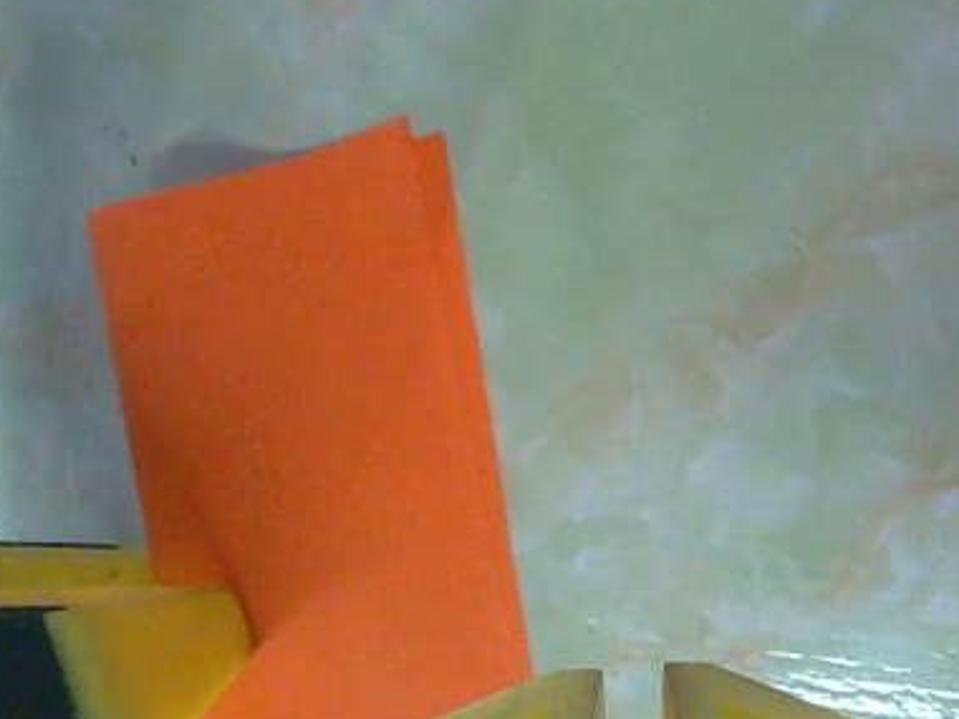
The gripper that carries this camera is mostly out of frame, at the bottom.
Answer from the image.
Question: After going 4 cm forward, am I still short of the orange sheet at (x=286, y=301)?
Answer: Yes

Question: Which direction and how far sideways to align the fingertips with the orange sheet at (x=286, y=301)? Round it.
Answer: From here, 7 cm left.

